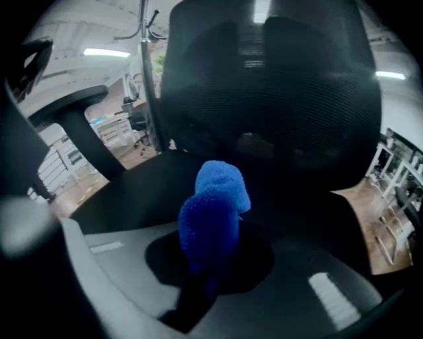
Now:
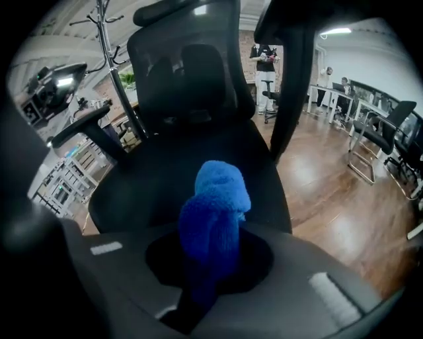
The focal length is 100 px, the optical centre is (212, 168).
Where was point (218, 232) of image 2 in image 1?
on the gripper
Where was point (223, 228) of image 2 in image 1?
on the gripper
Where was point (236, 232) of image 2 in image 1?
on the gripper
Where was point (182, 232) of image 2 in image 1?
on the gripper
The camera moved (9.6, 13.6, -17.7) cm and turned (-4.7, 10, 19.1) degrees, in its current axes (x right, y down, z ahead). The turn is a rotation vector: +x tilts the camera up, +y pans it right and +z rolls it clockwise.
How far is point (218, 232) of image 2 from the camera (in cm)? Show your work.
Match in image 1: it moves with the camera, so can't triangulate
Depth ≈ 6.2 cm
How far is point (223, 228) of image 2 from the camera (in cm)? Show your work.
Match in image 1: it moves with the camera, so can't triangulate
Depth ≈ 6.3 cm
